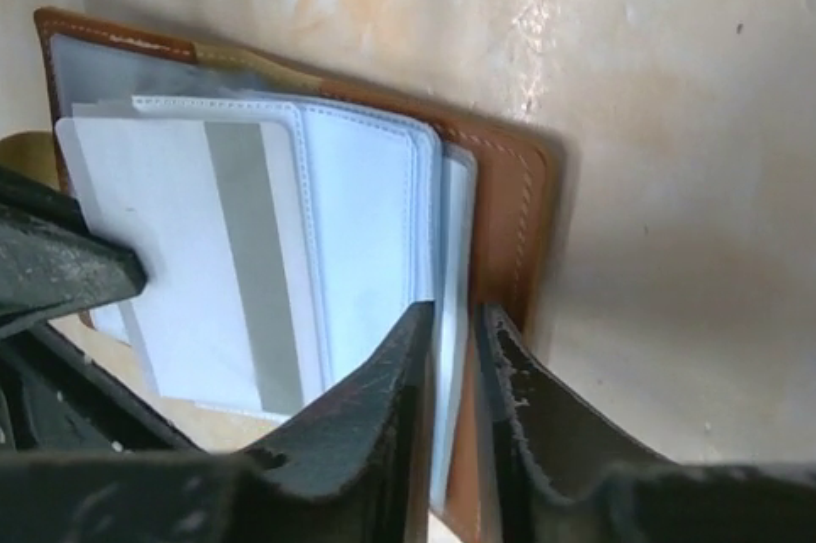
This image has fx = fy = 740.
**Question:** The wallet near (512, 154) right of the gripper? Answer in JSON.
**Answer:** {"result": true}

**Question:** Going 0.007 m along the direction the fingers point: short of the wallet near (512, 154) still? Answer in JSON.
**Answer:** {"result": true}

